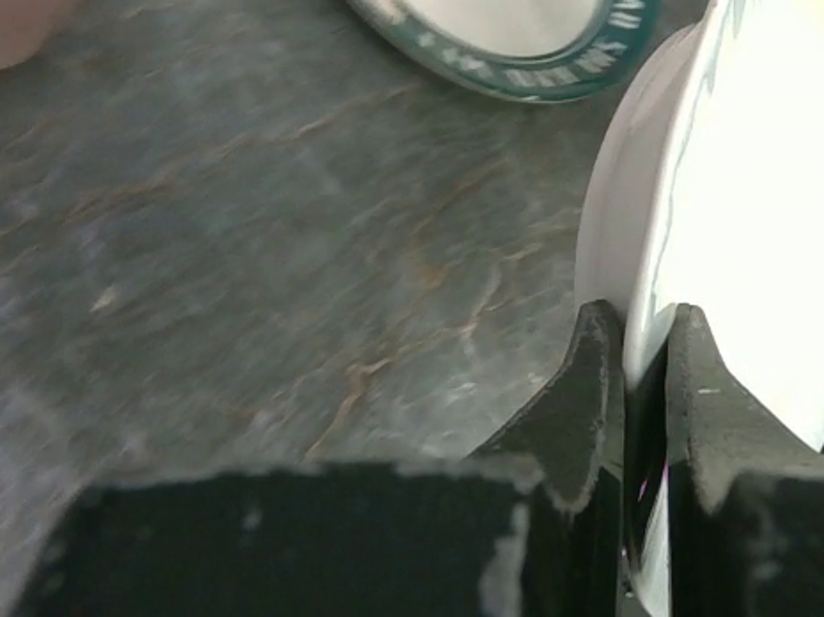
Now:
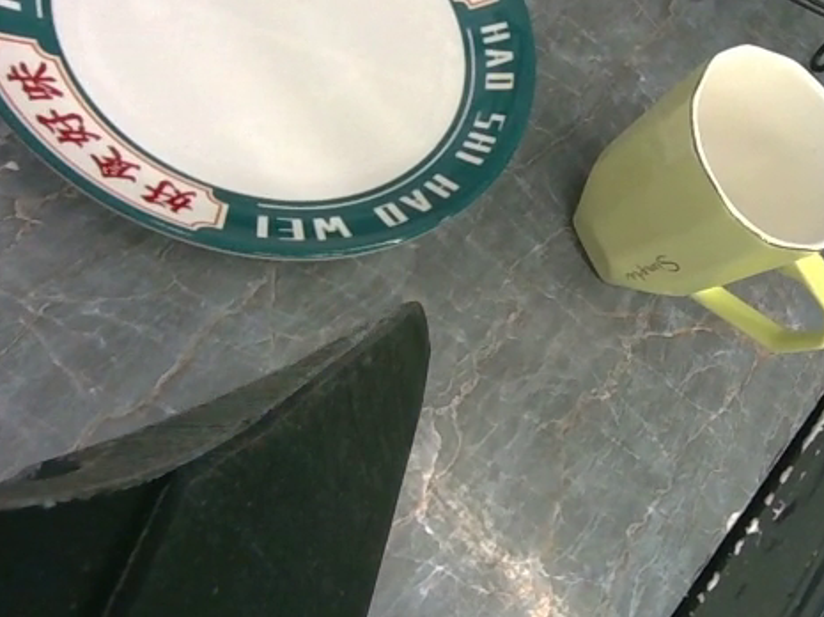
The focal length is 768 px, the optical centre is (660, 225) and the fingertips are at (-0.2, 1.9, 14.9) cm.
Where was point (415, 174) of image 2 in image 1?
[543, 59]
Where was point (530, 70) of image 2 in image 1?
[653, 18]
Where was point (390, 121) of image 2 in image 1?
[533, 13]
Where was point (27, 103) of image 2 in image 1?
out of view
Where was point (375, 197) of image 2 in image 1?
[509, 62]
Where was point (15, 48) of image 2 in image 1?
out of view
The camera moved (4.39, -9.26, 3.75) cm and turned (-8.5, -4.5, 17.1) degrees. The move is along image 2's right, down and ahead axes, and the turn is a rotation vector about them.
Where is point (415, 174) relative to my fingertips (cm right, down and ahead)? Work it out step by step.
Same point in image 1: (543, 59)
Lens distortion: small
With the camera's turn undone = (543, 59) rotated by (8.5, 4.5, -17.1) degrees = (538, -26)
Disparity in y = -26 - 174 = -200 px
Pixels from centre = -26 - 225 = -251 px
Depth = (focal length · move down - pixels from centre · move ahead) / disparity = (768 · (-9.26) - (-251) · 3.75) / (-200) = (-7111.68 - (-941.25)) / (-200) = -6170.43 / (-200) = 30.9 cm
Right of the camera = (x - centre x) · depth / focal length = (415 - 660) · 30.9 / 768 = -9.9 cm
Down from the camera = (y - centre y) · depth / focal length = (174 - 225) · 30.9 / 768 = -2.1 cm
From the fingertips = (right, down, depth) - fingertips = (-9.9, -2.1, 30.9) - (-0.2, 1.9, 14.9) = (-9.7, -4.0, 16.0) cm
Between the fingers? no
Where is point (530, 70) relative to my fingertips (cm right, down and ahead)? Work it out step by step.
Same point in image 1: (653, 18)
Lens distortion: small
With the camera's turn undone = (653, 18) rotated by (8.5, 4.5, -17.1) degrees = (633, -105)
Disparity in y = -105 - 70 = -175 px
Pixels from centre = -105 - 225 = -330 px
Depth = (focal length · move down - pixels from centre · move ahead) / disparity = (768 · (-9.26) - (-330) · 3.75) / (-175) = (-7111.68 - (-1237.5)) / (-175) = -5874.18 / (-175) = 33.6 cm
Right of the camera = (x - centre x) · depth / focal length = (530 - 660) · 33.6 / 768 = -5.7 cm
Down from the camera = (y - centre y) · depth / focal length = (70 - 225) · 33.6 / 768 = -6.8 cm
From the fingertips = (right, down, depth) - fingertips = (-5.7, -6.8, 33.6) - (-0.2, 1.9, 14.9) = (-5.5, -8.7, 18.7) cm
Between the fingers? no
